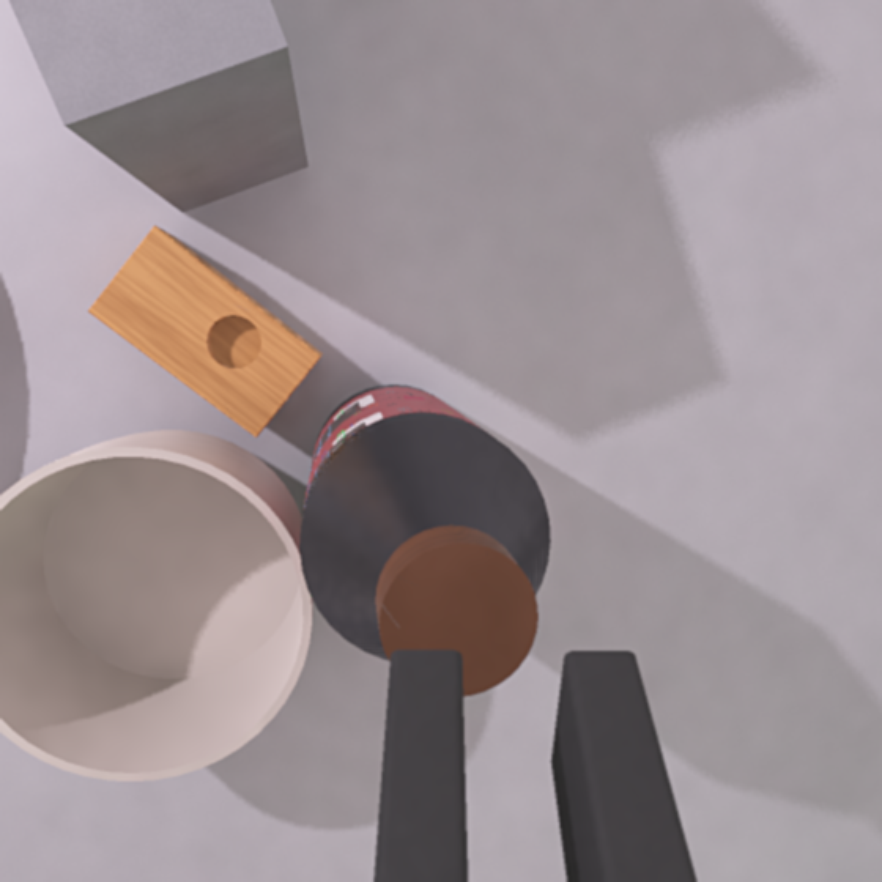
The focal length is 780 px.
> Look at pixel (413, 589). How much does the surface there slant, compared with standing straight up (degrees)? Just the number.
90
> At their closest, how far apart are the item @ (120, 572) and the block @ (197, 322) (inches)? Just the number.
0.4
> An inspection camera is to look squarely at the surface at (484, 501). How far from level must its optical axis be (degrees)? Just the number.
29
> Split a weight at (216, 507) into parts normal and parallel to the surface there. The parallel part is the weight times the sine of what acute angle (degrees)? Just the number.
0
